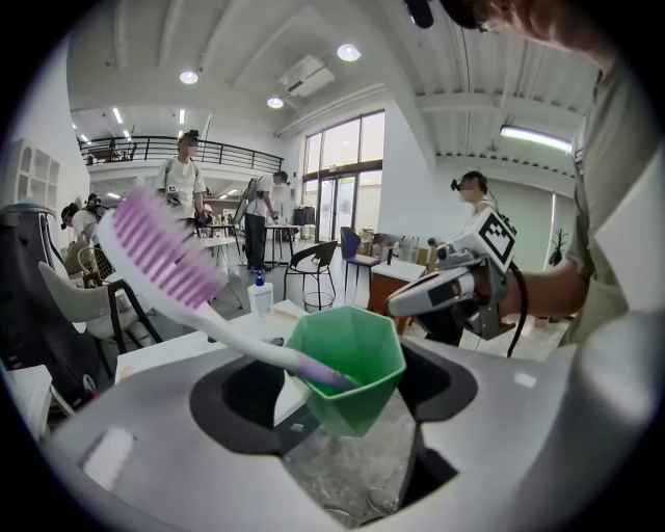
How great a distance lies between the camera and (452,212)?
274.2cm

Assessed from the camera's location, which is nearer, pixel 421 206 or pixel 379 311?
pixel 379 311

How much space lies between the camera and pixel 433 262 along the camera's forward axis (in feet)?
10.178

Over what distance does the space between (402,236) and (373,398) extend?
12.182ft

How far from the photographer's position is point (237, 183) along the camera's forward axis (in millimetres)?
4833

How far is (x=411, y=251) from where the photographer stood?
3206 millimetres

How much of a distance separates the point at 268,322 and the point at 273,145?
278.77 inches

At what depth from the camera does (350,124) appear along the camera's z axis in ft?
13.022

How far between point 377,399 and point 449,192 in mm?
3885

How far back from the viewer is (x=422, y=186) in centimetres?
301.2

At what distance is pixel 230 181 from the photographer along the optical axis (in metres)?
4.553

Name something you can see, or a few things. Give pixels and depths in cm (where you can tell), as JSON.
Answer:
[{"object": "toothbrush", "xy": [163, 260]}, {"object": "cup", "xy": [350, 363], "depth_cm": 12.6}]

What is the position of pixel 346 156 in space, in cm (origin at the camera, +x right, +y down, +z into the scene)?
(35.1, -340.6, 431.3)

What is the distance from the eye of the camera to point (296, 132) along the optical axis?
16.125 feet

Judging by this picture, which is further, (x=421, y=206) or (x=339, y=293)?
(x=421, y=206)

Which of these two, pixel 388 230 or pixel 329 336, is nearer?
pixel 329 336

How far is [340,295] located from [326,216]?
3.868 meters

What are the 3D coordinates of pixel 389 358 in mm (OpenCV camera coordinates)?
(38, 66, 97)
